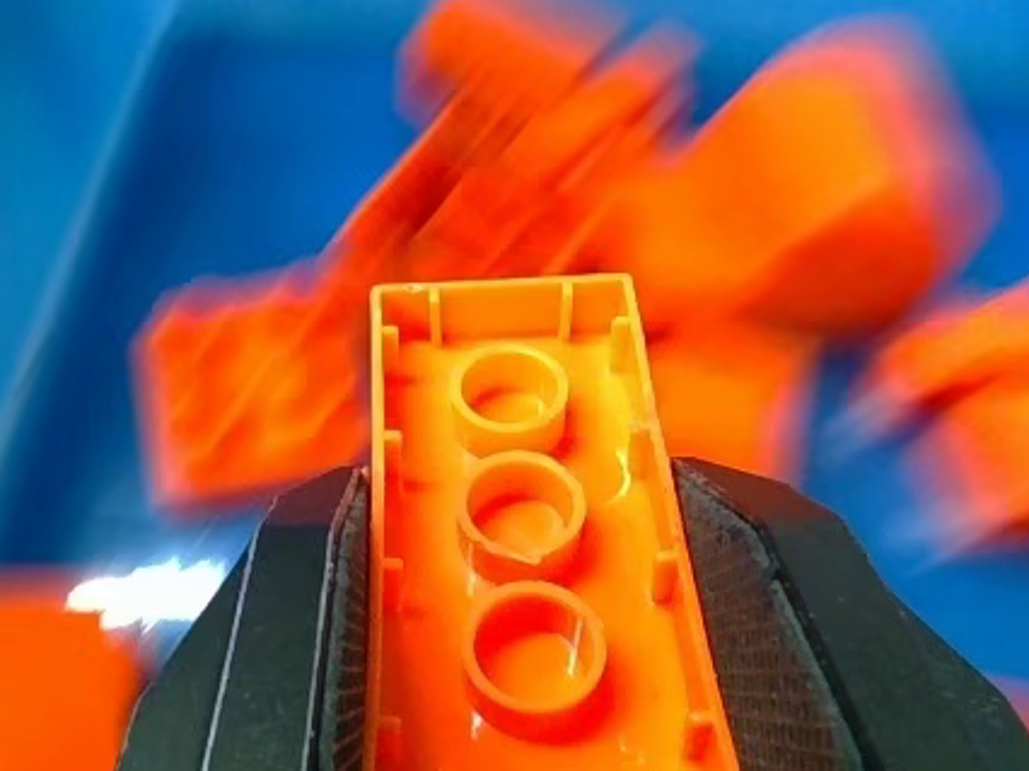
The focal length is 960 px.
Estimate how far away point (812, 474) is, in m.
0.140
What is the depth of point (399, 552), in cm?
9.7
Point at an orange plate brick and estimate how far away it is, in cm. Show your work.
Location: (542, 685)
Endpoints: (373, 561), (687, 557)
Apparent size = √((687 − 373)² + (561 − 557)²) = 314 px
True size ≈ 2.9 cm
Depth = focal length × true size / apparent size = 960 × 2.9 / 314 = 8.9 cm
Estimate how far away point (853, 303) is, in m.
0.139
